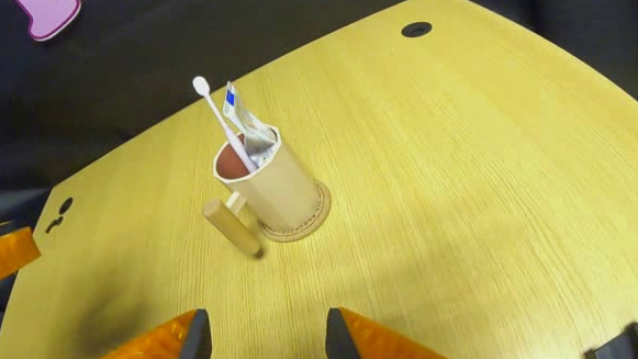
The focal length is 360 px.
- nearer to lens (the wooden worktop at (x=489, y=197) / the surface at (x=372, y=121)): the wooden worktop at (x=489, y=197)
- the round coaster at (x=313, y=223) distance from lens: 34.9 cm
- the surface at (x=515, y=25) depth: 40.7 cm
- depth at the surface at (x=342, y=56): 54.1 cm
